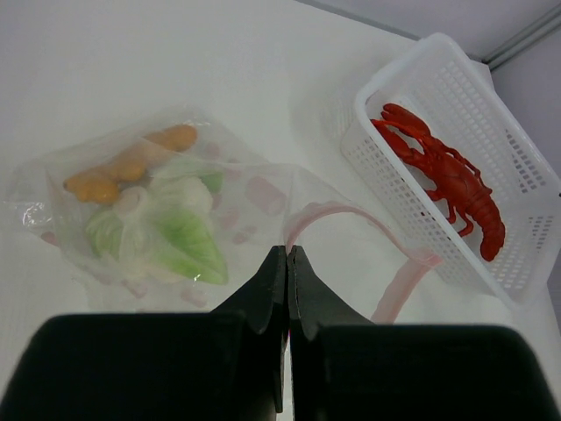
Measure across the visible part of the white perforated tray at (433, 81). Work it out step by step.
Physical span ≈ 35.0 cm
Edges: (379, 72), (544, 283)
Apparent span = √((544 − 379)² + (283 − 72)²) = 268 px
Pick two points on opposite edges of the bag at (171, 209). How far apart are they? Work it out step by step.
Physical span ≈ 41.2 cm
Edges: (5, 203), (374, 218)
Apparent span = √((374 − 5)² + (218 − 203)²) = 369 px
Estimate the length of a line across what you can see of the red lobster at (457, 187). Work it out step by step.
Physical span ≈ 27.6 cm
Edges: (391, 103), (502, 245)
Apparent span = √((502 − 391)² + (245 − 103)²) = 180 px
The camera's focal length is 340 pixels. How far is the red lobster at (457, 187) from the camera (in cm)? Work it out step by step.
Distance from the camera = focal length × physical span / apparent span = 340 × 27.6 / 180 = 52.1 cm
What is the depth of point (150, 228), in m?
0.323
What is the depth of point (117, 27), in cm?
41.1
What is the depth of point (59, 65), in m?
0.370
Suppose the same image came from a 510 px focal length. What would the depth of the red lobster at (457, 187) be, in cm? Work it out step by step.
Distance from the camera = focal length × physical span / apparent span = 510 × 27.6 / 180 = 78.2 cm
